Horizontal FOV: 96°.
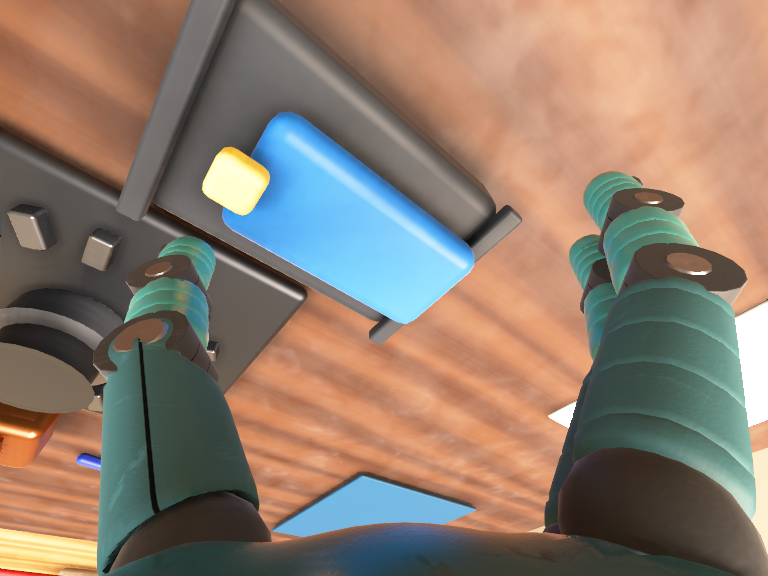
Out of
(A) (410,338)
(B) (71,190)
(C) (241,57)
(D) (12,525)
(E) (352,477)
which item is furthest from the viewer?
(D) (12,525)

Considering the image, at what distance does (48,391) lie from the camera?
20.1cm

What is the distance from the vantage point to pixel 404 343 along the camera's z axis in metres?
0.271

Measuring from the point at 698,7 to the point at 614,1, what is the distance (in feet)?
0.121

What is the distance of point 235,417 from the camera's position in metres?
0.327

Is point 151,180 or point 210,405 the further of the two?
point 151,180

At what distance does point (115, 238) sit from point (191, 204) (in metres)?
0.063

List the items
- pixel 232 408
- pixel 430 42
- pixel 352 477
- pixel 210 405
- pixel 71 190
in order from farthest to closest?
pixel 352 477, pixel 232 408, pixel 71 190, pixel 430 42, pixel 210 405

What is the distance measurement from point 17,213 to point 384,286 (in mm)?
181

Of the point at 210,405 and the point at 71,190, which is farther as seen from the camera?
the point at 71,190

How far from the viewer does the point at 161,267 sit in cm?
10.7

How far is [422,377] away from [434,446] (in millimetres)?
126

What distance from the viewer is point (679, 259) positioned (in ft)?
0.223

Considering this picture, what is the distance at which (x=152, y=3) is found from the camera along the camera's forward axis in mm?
138

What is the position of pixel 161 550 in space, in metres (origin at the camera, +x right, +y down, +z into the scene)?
(-0.029, 0.034, 0.045)

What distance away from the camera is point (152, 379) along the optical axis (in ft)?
0.223

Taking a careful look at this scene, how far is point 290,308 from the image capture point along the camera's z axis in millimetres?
227

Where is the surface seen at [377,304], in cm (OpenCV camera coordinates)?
(-0.3, 0.8, 17.1)

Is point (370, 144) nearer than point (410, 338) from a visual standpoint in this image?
Yes

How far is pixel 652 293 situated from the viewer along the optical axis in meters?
0.062

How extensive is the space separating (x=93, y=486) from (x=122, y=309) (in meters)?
0.334

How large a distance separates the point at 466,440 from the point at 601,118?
0.320 m

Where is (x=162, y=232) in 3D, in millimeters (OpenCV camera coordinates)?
(-120, -30, 189)
